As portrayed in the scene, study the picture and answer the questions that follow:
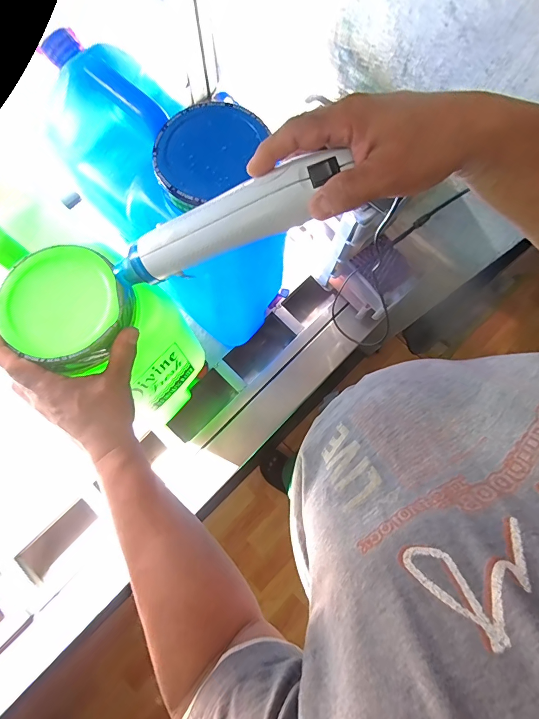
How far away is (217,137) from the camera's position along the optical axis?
1.204ft

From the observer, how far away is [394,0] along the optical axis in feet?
1.54

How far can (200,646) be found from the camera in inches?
11.17

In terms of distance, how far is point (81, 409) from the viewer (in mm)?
333

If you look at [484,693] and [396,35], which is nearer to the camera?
[484,693]

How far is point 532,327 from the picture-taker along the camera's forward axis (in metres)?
1.42

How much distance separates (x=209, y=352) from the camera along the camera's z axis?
77.8 centimetres

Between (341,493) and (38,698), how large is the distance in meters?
1.66

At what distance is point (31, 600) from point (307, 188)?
2.811ft

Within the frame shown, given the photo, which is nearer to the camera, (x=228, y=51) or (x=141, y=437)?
(x=141, y=437)

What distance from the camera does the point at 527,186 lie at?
0.840 ft

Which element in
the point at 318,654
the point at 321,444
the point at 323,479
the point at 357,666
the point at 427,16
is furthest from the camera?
the point at 427,16

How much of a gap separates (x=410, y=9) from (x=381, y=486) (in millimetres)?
586

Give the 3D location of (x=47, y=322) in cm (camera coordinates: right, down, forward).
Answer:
(-20.4, -3.4, 33.3)

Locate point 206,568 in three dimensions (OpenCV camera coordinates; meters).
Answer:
(-0.055, 0.182, 0.316)

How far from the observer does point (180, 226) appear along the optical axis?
29.4cm

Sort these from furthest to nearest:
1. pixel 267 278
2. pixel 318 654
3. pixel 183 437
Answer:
1. pixel 183 437
2. pixel 267 278
3. pixel 318 654

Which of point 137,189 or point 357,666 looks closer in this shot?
point 357,666

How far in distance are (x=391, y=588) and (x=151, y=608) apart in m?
0.21

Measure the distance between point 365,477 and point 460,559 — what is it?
0.11 m

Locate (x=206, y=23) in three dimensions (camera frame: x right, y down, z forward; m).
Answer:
(-0.141, -0.753, 0.813)

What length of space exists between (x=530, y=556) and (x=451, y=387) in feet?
0.56

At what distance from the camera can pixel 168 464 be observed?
71.6cm
